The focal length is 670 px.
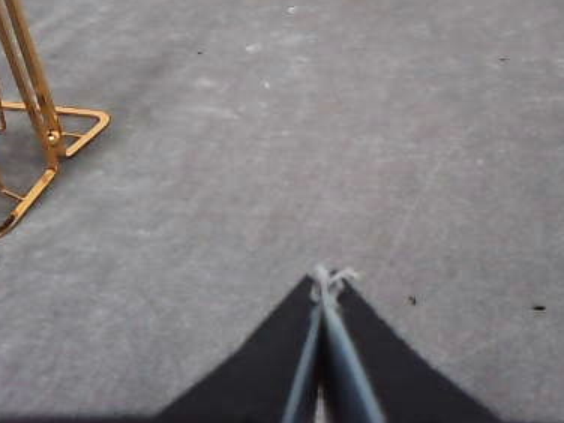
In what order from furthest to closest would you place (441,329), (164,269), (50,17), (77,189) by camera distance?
(50,17), (77,189), (164,269), (441,329)

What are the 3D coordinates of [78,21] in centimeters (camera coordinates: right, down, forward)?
(-16.9, -15.9, 56.8)

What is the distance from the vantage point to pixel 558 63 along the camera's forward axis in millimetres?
453

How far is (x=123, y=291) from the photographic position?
30.8 cm

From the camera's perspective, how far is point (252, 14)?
0.563m

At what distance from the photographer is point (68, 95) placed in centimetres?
46.3

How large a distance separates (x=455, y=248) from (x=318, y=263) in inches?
2.53

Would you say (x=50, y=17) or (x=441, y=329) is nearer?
(x=441, y=329)

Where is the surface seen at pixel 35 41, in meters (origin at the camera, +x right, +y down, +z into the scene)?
(-0.193, -0.135, 0.540)

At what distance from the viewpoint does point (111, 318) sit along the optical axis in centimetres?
29.6

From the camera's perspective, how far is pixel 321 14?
0.555 m

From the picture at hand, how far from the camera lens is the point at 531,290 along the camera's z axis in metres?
0.288

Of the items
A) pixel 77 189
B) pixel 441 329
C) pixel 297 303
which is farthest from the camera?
pixel 77 189

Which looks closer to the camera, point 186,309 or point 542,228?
point 186,309

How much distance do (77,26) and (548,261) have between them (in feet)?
1.400

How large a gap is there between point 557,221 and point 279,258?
0.136m

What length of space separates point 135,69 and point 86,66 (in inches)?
1.52

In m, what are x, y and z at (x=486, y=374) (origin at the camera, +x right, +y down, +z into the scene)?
(0.077, 0.061, 0.257)

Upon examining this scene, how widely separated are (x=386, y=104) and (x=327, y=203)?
0.359 ft

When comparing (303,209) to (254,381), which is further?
(303,209)

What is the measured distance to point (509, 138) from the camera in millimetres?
384

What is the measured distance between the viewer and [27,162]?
0.397 meters

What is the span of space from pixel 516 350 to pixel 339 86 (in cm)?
23.9
